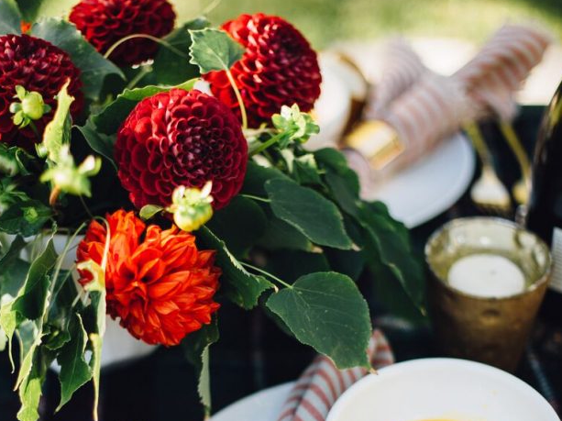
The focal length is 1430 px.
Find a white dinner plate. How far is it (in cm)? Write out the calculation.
Pixel: (411, 182)
Opposite edges: (322, 93), (454, 202)
Apparent span = sqrt((454 - 322)**2 + (202 - 93)**2) = 171 px
Real span ~ 12.4 cm
Distance from the camera = focal length * real span / apparent span = 1430 * 12.4 / 171 = 103.7 cm
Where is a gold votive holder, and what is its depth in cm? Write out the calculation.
Pixel: (481, 312)
Opposite edges: (485, 217), (485, 363)
Apparent span = 363 - 217 = 146 px
Real span ~ 9.1 cm
Distance from the camera = focal length * real span / apparent span = 1430 * 9.1 / 146 = 89.1 cm
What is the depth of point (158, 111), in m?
0.73
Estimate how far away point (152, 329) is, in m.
0.75
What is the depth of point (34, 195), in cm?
79.3
